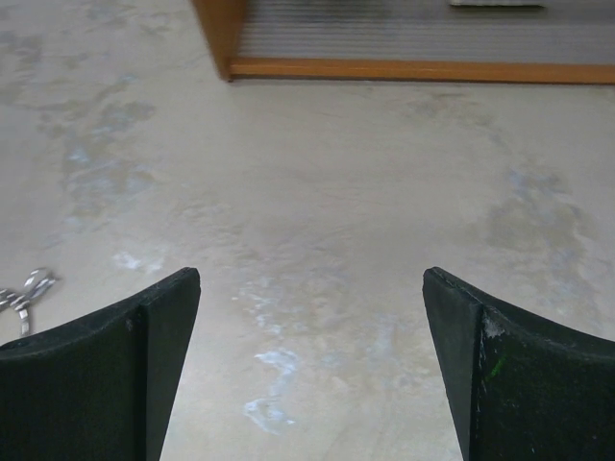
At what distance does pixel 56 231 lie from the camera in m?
0.344

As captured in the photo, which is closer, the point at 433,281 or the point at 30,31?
the point at 433,281

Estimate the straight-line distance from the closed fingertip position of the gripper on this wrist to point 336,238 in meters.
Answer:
0.174

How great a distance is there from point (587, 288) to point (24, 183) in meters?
0.512

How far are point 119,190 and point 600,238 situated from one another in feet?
1.388

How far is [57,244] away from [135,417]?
30.9cm

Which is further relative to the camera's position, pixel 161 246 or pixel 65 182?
pixel 65 182

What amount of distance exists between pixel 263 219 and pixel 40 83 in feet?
1.029

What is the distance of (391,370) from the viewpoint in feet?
0.918

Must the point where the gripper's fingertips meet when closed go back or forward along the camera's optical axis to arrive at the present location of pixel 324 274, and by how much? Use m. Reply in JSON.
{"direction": "forward", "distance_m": 0.161}

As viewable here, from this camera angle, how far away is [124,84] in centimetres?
40.4

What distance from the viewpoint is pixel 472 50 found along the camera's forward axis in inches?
15.16

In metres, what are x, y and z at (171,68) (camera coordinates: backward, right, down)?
(-0.408, -0.155, -0.182)

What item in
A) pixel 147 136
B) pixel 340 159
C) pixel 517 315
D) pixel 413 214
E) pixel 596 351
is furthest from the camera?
pixel 147 136

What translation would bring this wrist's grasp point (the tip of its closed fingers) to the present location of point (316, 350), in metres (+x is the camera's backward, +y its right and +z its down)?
(-0.140, 0.003, 0.072)

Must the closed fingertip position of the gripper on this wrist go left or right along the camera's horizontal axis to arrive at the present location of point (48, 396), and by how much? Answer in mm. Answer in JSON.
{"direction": "left", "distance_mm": 45}

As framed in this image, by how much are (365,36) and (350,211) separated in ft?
0.683

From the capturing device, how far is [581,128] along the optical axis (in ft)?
1.125

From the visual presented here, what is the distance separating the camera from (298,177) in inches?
13.62

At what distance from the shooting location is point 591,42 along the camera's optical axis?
1.239 feet

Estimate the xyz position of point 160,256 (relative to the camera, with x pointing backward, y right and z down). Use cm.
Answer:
(-32.7, -13.3, 1.9)

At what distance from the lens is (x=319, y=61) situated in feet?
1.232

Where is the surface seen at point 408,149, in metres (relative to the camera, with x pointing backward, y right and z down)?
(-0.348, 0.088, -0.080)

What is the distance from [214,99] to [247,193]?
0.389 ft

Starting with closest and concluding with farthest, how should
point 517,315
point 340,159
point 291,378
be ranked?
1. point 517,315
2. point 291,378
3. point 340,159

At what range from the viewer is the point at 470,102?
0.363 metres

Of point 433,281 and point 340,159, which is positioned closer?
point 433,281
